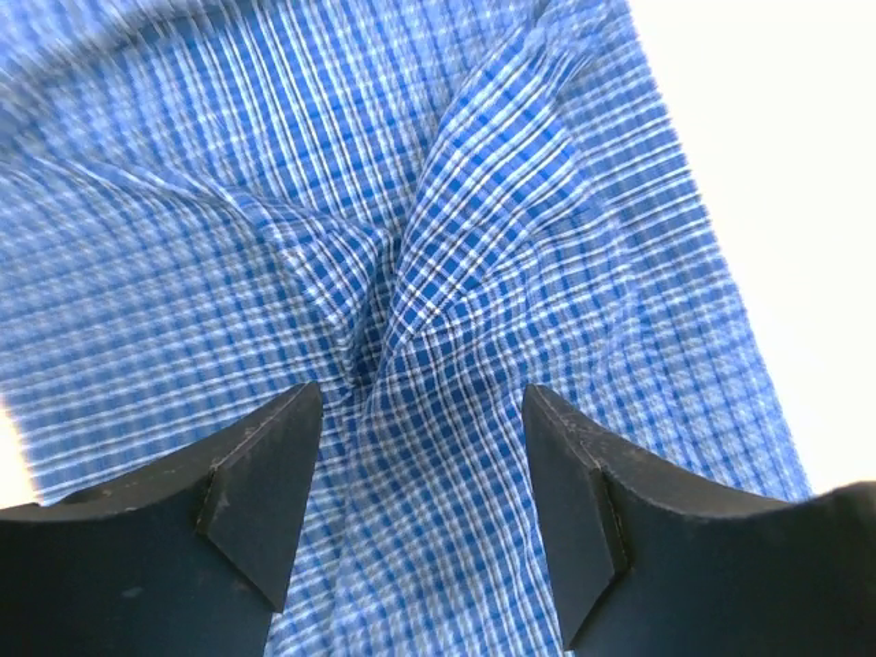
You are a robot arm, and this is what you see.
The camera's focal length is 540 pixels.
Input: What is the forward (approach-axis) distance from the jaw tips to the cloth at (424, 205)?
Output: Roughly 6.5 centimetres
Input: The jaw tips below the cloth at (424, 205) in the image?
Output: Yes
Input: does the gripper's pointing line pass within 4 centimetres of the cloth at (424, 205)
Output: Yes
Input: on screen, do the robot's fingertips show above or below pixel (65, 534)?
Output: Above
